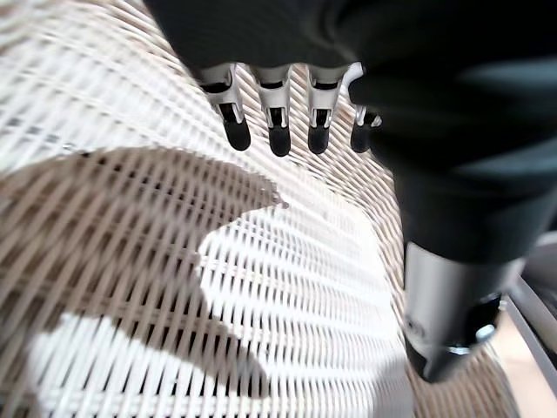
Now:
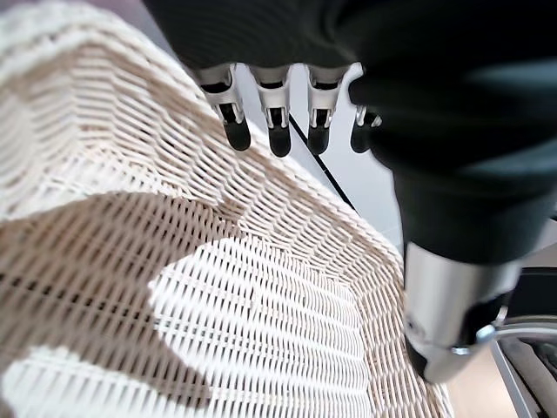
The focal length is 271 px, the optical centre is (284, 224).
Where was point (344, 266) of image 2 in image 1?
[359, 189]
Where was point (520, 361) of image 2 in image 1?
[525, 300]
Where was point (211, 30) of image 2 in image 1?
on the gripper
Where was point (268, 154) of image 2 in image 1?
hidden
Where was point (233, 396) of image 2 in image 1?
[265, 287]
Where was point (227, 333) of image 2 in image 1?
[252, 229]
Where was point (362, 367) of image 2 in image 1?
[384, 285]
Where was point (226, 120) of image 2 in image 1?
on the gripper
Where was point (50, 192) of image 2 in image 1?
[45, 48]
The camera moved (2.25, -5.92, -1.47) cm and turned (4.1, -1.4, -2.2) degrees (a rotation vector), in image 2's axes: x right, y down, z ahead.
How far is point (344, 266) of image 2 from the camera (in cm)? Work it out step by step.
Match in image 1: (359, 189)
Lens distortion: small
Without the rotation = (359, 189) rotated by (-4.1, 1.4, 2.2) degrees = (367, 211)
Parallax in y = 211 − 266 = -55 px
Pixels from centre = 211 − 224 = -13 px
Depth = (focal length × move down − pixels from centre × move ahead) / parallax = (271 × (-5.92) − (-13) × (-1.47)) / (-55) = (-1604.32 − 19.11) / (-55) = -1623.43 / (-55) = 29.5 cm
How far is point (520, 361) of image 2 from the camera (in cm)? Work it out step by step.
Match in image 1: (525, 300)
Lens distortion: small
Without the rotation = (525, 300) rotated by (-4.1, 1.4, 2.2) degrees = (540, 333)
Parallax in y = 333 − 361 = -28 px
Pixels from centre = 333 − 224 = 109 px
Depth = (focal length × move down − pixels from centre × move ahead) / parallax = (271 × (-5.92) − 109 × (-1.47)) / (-28) = (-1604.32 − (-160.23)) / (-28) = -1444.09 / (-28) = 51.6 cm
